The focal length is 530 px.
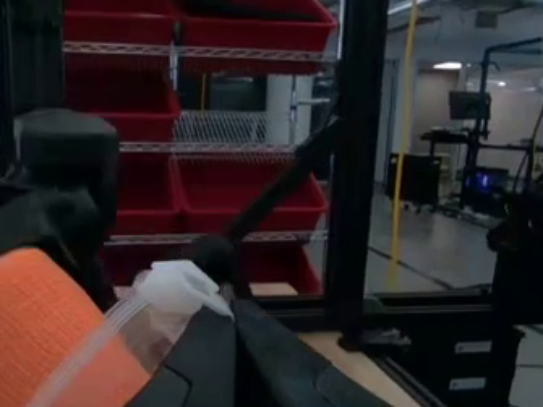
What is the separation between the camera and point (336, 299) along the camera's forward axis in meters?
0.607

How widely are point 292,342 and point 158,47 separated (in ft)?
5.858

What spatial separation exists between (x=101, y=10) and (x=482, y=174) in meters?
4.528

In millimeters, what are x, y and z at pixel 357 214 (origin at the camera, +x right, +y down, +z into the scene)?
(90, 13, 592)

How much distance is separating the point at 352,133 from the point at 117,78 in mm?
1403

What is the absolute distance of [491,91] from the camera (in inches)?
216.25

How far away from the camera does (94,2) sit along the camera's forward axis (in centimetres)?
165.3

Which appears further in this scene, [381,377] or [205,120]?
[205,120]

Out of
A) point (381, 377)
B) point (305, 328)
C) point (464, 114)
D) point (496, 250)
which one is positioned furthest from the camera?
point (464, 114)

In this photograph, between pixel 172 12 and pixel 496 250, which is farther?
pixel 172 12

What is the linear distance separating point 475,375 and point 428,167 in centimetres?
513.5

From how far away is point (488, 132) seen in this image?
5466 mm

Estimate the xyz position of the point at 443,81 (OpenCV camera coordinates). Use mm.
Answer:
(1648, -1183, 5552)

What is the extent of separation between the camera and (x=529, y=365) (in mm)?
2483

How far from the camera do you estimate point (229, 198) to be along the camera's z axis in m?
2.013

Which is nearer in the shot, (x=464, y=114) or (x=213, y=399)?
(x=213, y=399)

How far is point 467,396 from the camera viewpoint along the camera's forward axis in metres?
0.659

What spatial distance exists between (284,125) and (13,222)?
81.59 inches

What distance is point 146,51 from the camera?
5.656 feet

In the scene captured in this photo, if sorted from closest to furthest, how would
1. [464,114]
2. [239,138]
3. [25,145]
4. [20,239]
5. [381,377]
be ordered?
[20,239] < [25,145] < [381,377] < [239,138] < [464,114]

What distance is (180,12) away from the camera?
5.868 feet

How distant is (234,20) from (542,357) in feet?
6.773

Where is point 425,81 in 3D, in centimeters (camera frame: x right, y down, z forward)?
(146.9, -117.9, 550.5)
